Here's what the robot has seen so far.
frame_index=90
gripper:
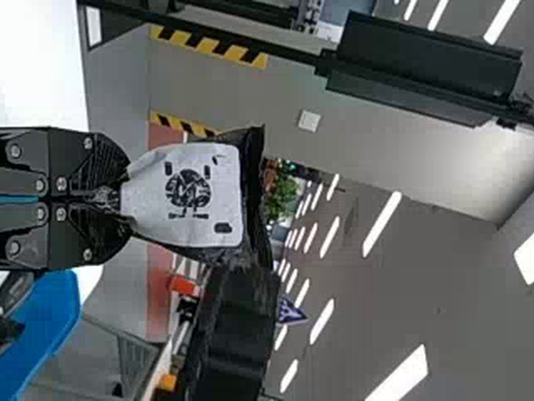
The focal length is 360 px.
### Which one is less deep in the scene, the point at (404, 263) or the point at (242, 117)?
The point at (242, 117)

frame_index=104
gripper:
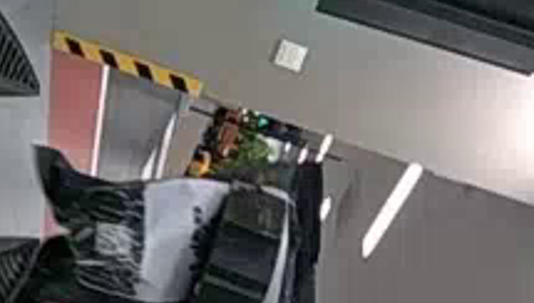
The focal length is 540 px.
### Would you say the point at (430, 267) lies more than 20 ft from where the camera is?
No

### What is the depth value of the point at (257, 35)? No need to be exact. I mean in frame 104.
8 ft

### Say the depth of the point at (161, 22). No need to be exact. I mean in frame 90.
5 ft

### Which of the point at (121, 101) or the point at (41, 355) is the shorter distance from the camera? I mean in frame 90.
The point at (41, 355)

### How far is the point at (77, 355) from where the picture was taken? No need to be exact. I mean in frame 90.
8 ft

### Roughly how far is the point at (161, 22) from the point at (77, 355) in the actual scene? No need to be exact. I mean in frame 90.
7 ft

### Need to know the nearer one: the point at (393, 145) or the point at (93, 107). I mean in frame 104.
The point at (393, 145)

